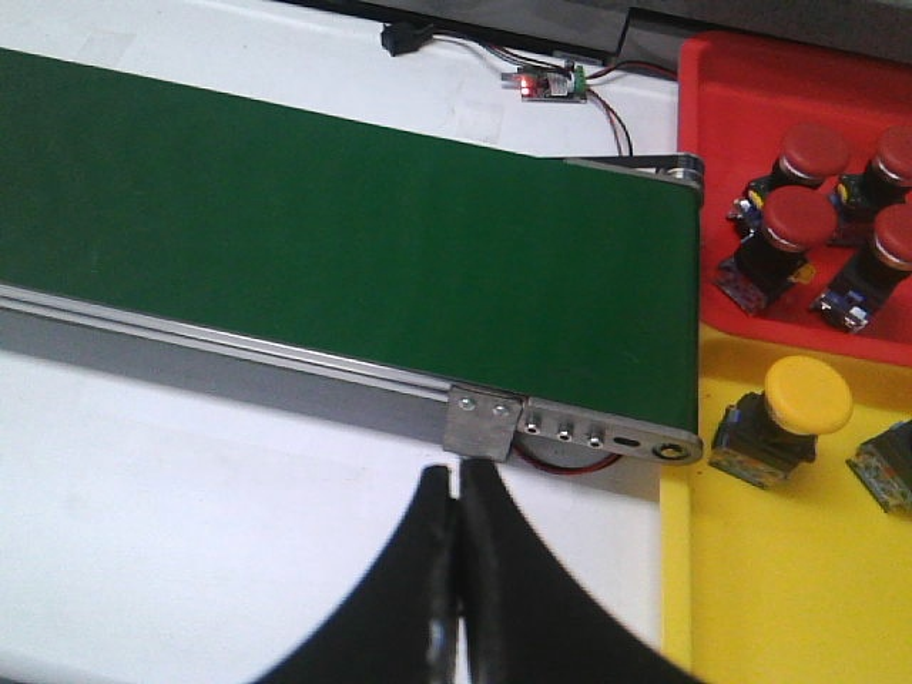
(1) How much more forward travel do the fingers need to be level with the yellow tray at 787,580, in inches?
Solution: Looks like 7.1 inches.
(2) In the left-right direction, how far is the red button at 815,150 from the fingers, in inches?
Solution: Maybe 7.7 inches right.
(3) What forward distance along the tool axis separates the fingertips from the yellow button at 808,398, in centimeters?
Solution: 18.1 centimeters along the approach axis.
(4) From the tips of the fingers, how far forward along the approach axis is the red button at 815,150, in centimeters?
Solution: Estimated 30.5 centimeters.
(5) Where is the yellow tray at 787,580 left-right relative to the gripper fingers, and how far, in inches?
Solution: My estimate is 6.2 inches right.
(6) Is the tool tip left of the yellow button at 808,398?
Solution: Yes.
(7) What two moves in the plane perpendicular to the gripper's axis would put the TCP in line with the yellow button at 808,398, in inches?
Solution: It's 6.0 inches right and 2.6 inches down.
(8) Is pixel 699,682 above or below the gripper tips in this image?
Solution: Pixel 699,682 appears below the gripper tips in the image.
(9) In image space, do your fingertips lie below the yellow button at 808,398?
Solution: Yes.
